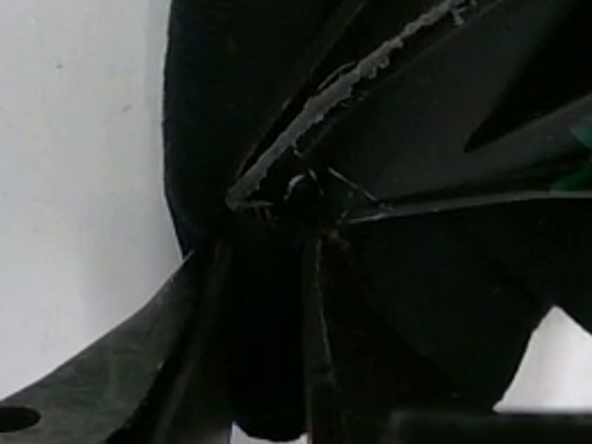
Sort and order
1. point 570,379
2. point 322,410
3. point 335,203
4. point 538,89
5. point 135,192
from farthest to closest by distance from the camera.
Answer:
1. point 570,379
2. point 135,192
3. point 335,203
4. point 538,89
5. point 322,410

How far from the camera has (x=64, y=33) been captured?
0.465 ft

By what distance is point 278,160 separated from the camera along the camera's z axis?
13.0 centimetres

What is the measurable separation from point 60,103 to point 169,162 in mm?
21

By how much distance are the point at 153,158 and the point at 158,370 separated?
67mm

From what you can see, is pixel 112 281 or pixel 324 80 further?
pixel 112 281

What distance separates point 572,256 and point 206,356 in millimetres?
81

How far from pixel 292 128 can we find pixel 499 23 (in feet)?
0.13

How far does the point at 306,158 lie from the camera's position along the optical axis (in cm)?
12.9

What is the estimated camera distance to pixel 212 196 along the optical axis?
14.2 cm

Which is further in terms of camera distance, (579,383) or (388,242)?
(579,383)

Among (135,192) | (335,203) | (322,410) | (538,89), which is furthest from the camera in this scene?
(135,192)

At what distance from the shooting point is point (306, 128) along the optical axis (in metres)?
0.12

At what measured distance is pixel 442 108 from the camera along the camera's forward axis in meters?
0.11

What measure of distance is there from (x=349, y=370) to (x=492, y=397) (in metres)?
0.09

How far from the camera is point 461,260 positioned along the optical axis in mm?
157

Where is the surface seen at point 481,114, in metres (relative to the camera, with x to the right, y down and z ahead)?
(0.023, -0.013, 0.109)

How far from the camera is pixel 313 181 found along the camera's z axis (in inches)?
5.18

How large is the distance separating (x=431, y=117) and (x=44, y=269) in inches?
3.15

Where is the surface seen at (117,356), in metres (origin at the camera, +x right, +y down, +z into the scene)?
(-0.019, 0.014, 0.096)

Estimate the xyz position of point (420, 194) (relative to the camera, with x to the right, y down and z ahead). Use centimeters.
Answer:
(1.7, -0.4, 12.6)

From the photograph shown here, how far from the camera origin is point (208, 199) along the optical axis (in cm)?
14.3

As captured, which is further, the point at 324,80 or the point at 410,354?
the point at 324,80
